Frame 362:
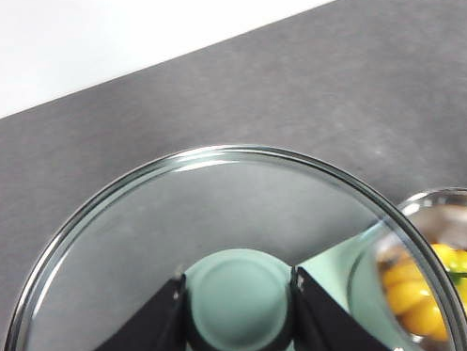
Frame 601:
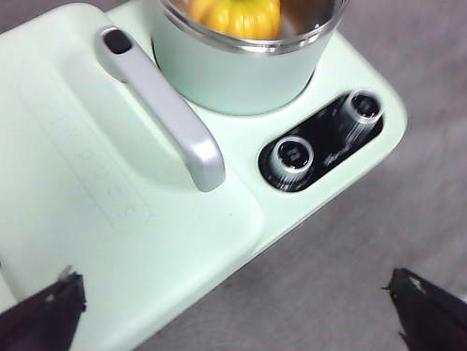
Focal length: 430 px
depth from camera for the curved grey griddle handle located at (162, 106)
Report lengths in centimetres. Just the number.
29.1

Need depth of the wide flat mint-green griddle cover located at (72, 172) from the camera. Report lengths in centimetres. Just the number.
30.6

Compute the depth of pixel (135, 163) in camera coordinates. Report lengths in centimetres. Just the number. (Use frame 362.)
54.3

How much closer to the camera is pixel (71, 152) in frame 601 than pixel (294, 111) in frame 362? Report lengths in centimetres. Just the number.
27.2

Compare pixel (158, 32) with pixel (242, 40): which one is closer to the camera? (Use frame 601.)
pixel (242, 40)

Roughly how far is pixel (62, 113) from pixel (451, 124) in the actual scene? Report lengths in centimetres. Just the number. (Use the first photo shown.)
52.6

